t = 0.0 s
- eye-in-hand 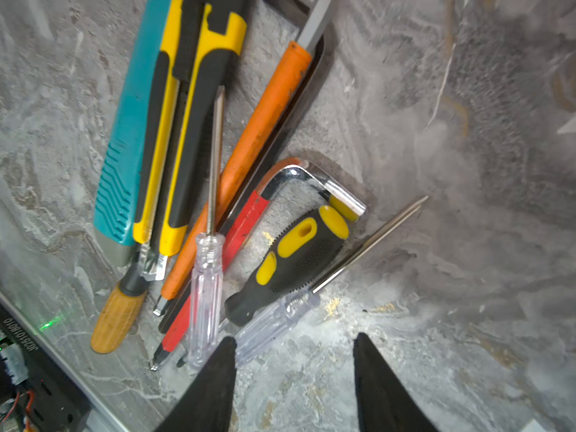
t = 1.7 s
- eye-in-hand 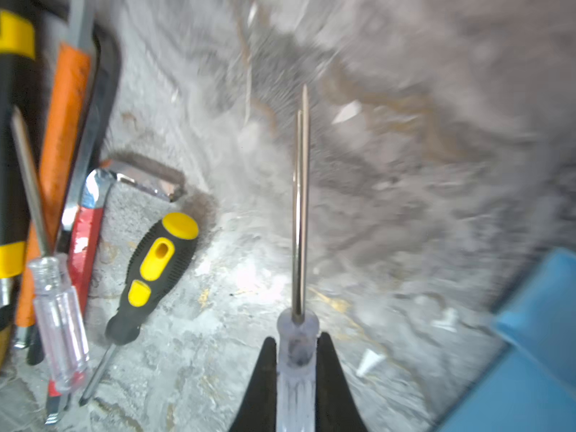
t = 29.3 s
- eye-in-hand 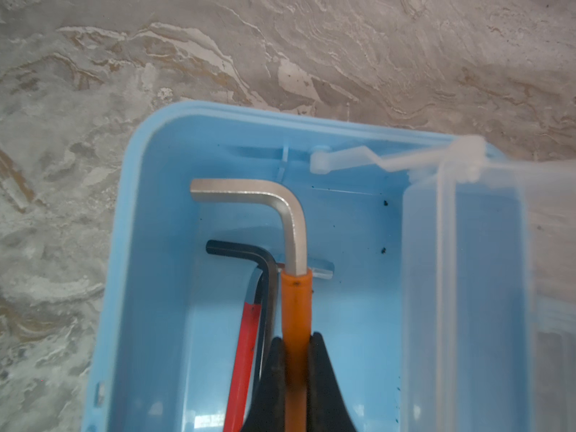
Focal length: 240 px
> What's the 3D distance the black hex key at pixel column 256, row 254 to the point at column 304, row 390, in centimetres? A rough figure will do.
The distance is about 7 cm.
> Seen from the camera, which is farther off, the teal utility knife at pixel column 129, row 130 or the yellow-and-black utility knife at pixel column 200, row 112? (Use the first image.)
It's the teal utility knife.
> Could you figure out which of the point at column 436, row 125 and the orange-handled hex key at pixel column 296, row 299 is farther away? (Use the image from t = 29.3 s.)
The point at column 436, row 125 is the more distant one.
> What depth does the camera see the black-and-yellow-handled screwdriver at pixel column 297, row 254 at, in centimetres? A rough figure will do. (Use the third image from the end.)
The black-and-yellow-handled screwdriver at pixel column 297, row 254 sits about 11 cm away.
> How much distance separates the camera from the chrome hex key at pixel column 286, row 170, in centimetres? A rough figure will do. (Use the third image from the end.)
Somewhere near 12 cm.
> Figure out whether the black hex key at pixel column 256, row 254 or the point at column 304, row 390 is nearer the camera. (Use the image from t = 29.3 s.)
Looks like the point at column 304, row 390.
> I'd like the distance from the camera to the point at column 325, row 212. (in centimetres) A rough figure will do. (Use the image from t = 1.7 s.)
Roughly 13 cm from the viewpoint.
